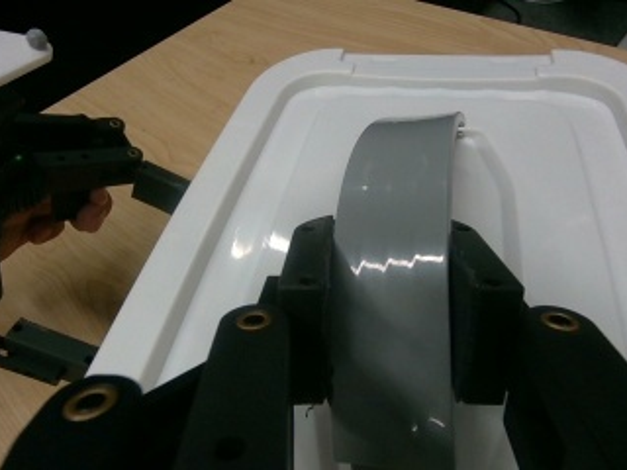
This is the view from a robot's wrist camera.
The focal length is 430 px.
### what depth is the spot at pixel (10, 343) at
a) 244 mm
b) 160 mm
b

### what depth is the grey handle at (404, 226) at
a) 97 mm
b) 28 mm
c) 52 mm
a

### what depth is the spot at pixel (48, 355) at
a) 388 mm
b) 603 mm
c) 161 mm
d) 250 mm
c

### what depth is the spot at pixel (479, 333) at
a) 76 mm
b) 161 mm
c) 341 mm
a

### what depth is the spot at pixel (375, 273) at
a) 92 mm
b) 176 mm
a

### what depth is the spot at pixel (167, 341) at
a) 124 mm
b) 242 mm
a

